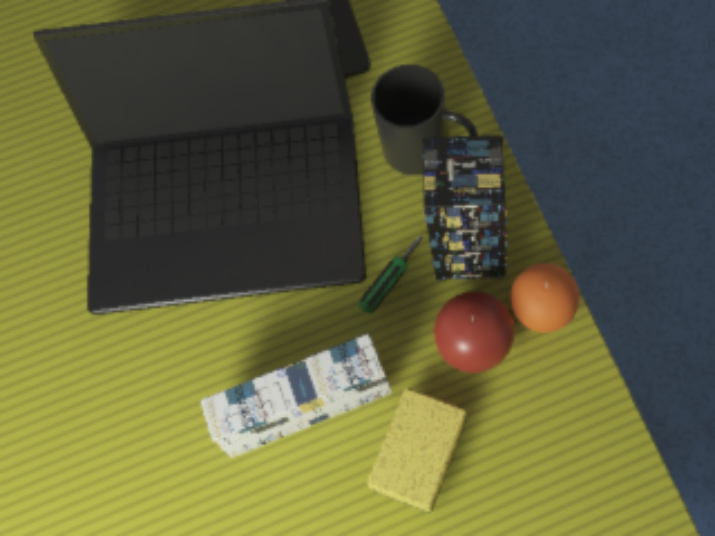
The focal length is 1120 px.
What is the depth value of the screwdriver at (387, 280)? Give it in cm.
Around 119.0cm.
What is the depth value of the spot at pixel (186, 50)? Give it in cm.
Around 117.2cm.
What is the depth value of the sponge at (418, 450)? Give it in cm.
Around 111.1cm.
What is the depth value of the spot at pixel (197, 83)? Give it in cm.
Around 121.5cm.
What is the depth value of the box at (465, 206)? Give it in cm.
Around 101.9cm.
